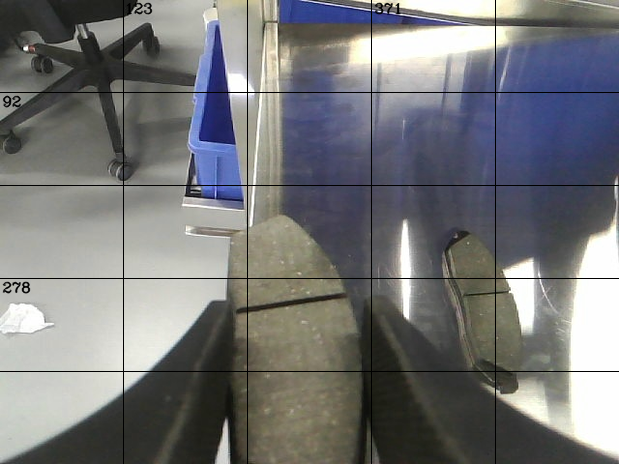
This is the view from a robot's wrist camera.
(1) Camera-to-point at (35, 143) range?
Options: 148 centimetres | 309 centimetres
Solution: 148 centimetres
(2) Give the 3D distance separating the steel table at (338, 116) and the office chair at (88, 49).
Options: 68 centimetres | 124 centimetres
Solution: 124 centimetres
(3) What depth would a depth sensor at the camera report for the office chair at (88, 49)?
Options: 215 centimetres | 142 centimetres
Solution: 142 centimetres
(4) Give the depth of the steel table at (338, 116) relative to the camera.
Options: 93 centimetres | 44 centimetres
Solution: 44 centimetres
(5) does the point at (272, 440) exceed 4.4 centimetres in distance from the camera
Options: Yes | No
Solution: Yes
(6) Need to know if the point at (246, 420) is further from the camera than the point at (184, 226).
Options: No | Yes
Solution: No
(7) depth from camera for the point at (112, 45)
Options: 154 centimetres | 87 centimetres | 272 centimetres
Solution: 154 centimetres
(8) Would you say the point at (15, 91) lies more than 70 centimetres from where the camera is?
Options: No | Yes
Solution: Yes
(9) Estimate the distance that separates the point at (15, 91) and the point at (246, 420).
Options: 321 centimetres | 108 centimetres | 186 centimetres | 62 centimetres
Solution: 186 centimetres
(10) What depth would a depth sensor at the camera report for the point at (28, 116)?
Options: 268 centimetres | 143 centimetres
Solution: 143 centimetres
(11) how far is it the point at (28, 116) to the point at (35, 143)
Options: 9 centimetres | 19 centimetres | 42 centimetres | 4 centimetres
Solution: 9 centimetres
